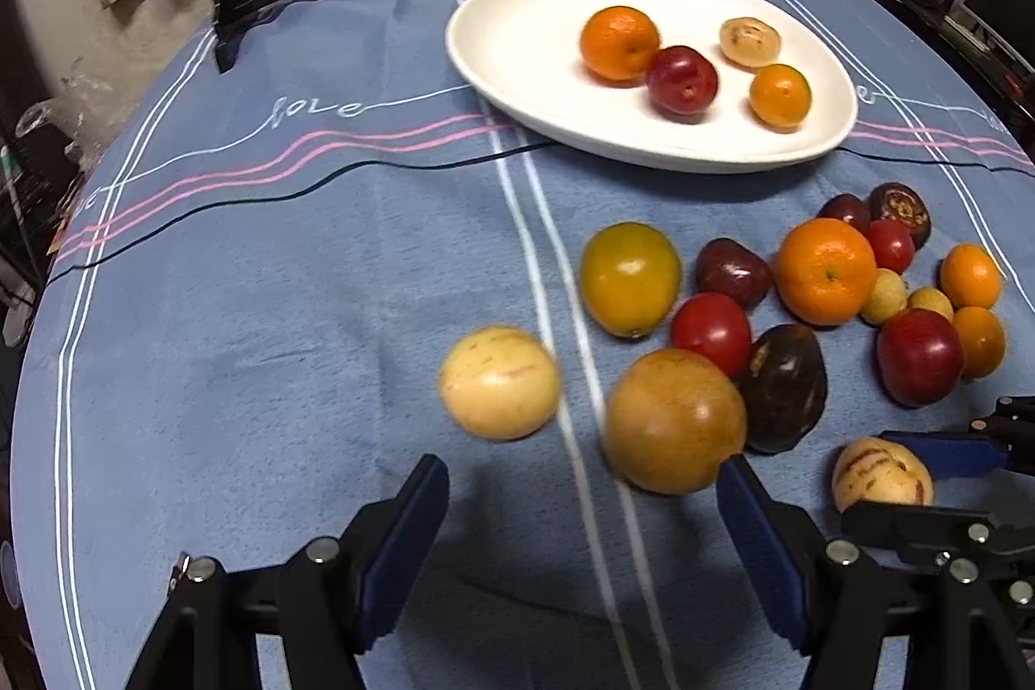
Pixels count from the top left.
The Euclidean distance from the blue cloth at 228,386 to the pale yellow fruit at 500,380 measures 13cm.
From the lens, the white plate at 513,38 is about 25cm away.
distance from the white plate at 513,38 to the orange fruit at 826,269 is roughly 23cm
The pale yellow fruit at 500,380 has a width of 4cm.
